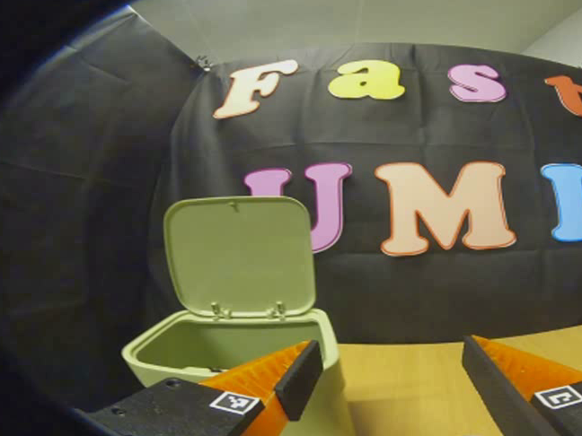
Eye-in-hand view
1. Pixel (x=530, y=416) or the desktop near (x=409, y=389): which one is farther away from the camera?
the desktop near (x=409, y=389)
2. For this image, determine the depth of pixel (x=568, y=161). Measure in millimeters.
492 millimeters
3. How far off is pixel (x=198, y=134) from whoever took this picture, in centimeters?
96.7 centimeters
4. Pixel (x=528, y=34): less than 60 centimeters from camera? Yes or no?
no
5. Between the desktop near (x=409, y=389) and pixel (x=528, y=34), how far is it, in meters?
2.531 meters
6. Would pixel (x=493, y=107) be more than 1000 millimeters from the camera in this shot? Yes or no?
no
